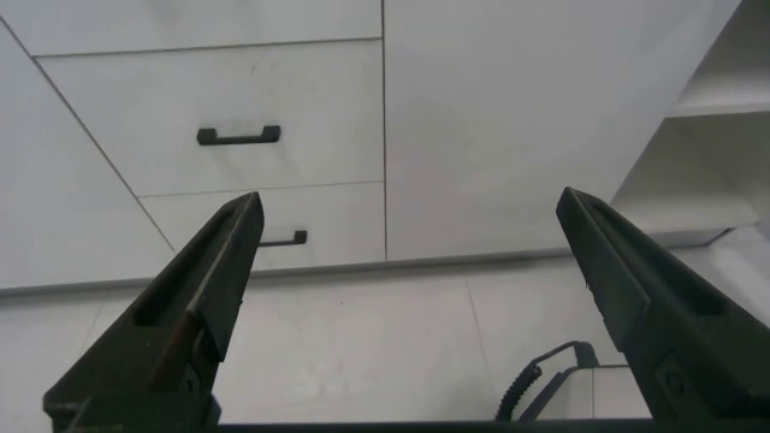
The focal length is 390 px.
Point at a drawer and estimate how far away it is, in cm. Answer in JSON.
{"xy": [146, 96], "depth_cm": 46.2}
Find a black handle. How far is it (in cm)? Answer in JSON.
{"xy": [271, 131], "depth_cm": 50.0}
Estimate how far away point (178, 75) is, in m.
0.444
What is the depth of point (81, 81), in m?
0.442
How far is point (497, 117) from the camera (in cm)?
52.4
